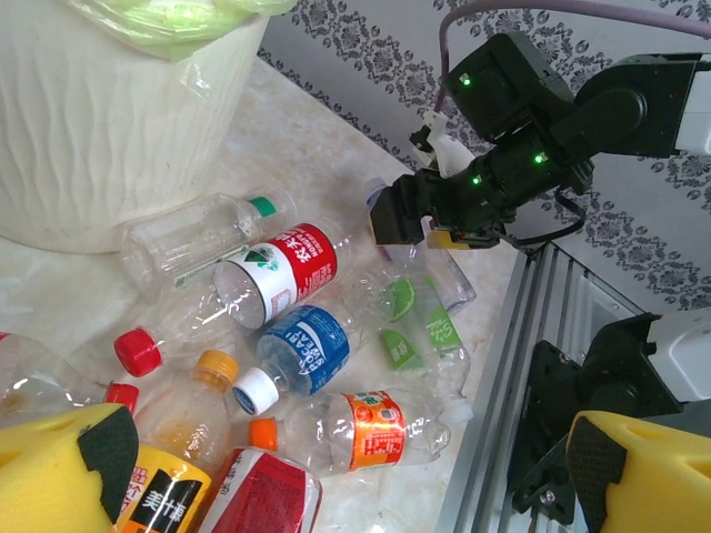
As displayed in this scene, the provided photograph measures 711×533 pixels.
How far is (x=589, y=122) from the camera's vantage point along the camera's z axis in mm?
292

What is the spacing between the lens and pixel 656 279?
0.640 meters

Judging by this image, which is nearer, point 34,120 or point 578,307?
point 34,120

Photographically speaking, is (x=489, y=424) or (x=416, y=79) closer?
(x=489, y=424)

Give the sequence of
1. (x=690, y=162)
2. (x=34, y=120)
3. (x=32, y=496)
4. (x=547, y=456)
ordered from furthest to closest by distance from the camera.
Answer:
1. (x=690, y=162)
2. (x=547, y=456)
3. (x=34, y=120)
4. (x=32, y=496)

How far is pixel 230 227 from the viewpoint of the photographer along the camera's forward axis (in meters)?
0.384

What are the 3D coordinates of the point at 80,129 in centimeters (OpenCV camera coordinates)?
(-15.6, -8.2, 25.2)

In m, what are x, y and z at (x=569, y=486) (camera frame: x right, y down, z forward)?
(0.213, 0.209, 0.416)

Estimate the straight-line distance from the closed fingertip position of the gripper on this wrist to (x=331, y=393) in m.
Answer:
0.260

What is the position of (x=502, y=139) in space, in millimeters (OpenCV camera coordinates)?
(123, -104, 347)

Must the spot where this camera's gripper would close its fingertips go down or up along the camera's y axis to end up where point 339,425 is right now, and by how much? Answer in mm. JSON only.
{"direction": "down", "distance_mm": 79}

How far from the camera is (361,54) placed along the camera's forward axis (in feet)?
2.121

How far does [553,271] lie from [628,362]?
0.292 m

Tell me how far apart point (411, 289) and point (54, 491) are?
356 mm

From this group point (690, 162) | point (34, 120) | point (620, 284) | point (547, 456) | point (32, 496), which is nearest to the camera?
point (32, 496)

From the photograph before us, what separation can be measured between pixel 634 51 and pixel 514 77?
300mm

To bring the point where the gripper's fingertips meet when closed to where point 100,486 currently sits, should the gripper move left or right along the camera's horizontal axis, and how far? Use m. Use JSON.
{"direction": "left", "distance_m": 0.048}

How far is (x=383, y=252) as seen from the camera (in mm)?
486

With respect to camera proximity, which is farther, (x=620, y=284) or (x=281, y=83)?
(x=620, y=284)

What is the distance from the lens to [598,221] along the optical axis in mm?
631

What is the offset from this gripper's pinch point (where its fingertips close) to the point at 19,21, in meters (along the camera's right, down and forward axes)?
(-0.149, -0.147, 0.102)

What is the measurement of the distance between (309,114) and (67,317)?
0.409 meters

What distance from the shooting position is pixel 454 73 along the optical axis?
0.345m

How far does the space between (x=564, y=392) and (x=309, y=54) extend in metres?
0.593

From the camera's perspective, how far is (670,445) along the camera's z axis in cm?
7.3

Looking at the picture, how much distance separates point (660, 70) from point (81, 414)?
0.337 m

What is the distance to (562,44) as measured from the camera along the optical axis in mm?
528
